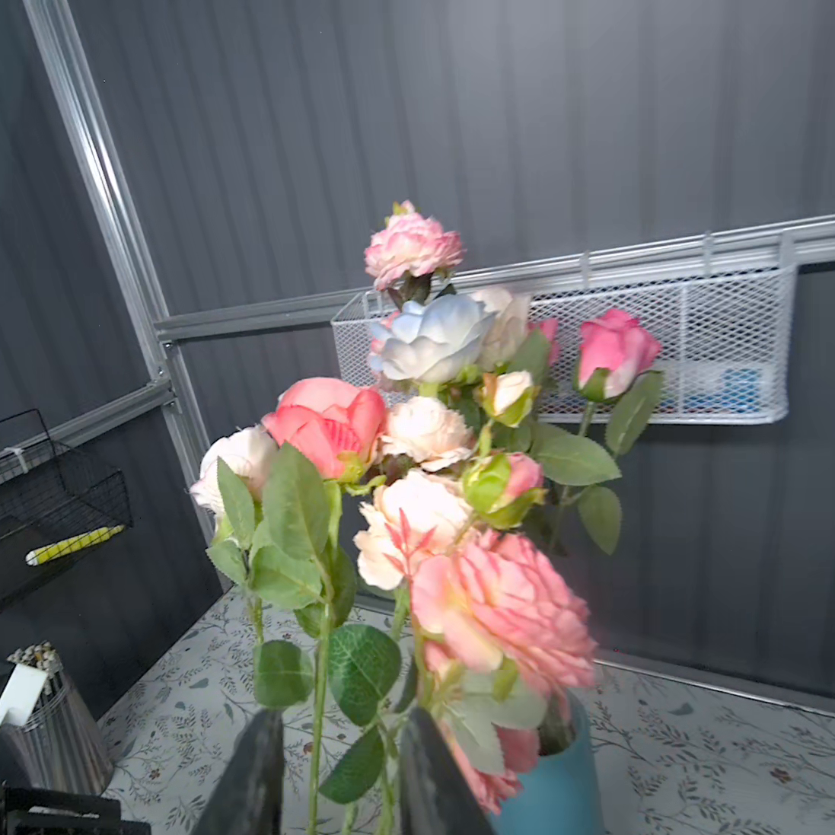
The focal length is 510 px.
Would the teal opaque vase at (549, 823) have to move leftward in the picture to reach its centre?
yes
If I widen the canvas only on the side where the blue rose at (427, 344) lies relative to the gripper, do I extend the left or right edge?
right
